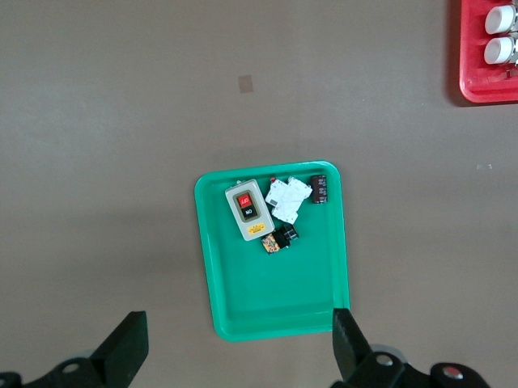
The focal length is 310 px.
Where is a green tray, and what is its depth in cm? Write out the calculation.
Position in the image: (285, 293)
Edge pixels: (265, 167), (283, 335)
Apparent size = sqrt((283 - 265)^2 + (335 - 167)^2) = 169 px
Actual size ≈ 32.8 cm
Depth = focal length * actual size / apparent size = 310 * 32.8 / 169 = 60.2 cm
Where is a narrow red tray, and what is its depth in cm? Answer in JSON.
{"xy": [484, 82], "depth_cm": 56.7}
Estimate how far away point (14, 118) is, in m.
0.564
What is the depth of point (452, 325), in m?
0.641
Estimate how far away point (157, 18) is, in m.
0.542
